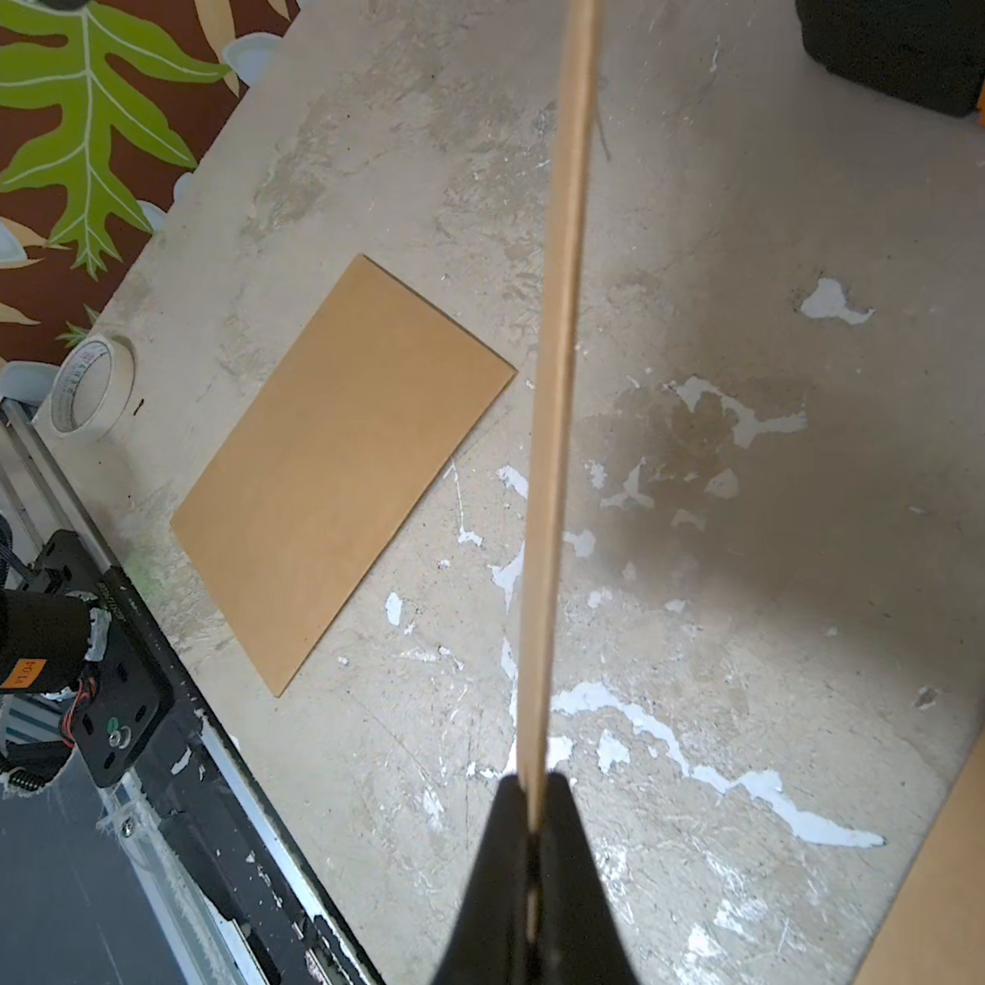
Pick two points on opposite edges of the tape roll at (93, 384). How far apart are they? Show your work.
Actual span ≈ 9.9 cm
Edges: (68, 438), (117, 339)
Span in the image = √((117 - 68)² + (438 - 339)²) = 110 px
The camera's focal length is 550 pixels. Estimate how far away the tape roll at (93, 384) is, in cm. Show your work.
Distance from the camera = focal length × actual span / span in the image = 550 × 9.9 / 110 = 49.5 cm
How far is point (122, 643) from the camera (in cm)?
39.0
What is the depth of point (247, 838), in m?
0.32
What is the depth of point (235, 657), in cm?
36.1
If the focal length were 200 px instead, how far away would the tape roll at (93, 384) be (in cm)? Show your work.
Distance from the camera = focal length × actual span / span in the image = 200 × 9.9 / 110 = 18.0 cm
